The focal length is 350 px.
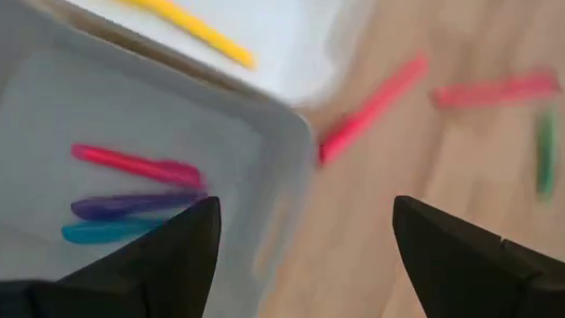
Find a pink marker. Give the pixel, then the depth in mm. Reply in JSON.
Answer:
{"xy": [137, 164], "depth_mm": 238}

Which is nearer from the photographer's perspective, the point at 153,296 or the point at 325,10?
the point at 153,296

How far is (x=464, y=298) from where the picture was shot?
7.4 centimetres

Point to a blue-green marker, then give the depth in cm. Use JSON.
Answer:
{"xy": [105, 231], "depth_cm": 23.4}

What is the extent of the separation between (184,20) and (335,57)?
0.119 metres

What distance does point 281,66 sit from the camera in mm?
264

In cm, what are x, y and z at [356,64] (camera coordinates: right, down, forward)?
(6.1, -7.8, 28.5)

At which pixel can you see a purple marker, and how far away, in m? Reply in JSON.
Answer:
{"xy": [132, 206], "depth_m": 0.237}

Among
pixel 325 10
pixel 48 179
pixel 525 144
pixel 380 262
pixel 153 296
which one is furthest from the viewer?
pixel 525 144

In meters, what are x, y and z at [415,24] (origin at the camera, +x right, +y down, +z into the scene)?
(0.115, -0.117, 0.298)

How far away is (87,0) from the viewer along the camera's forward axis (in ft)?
0.744

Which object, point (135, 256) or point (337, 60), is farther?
point (337, 60)

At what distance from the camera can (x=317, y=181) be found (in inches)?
10.93

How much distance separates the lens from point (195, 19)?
24.2 centimetres

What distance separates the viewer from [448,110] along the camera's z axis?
30.9 centimetres

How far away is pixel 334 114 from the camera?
0.281 m

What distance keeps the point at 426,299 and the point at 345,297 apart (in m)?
0.215

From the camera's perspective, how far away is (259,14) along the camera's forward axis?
25.9cm

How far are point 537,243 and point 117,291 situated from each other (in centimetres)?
40.6

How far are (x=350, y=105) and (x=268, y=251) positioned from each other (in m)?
0.134
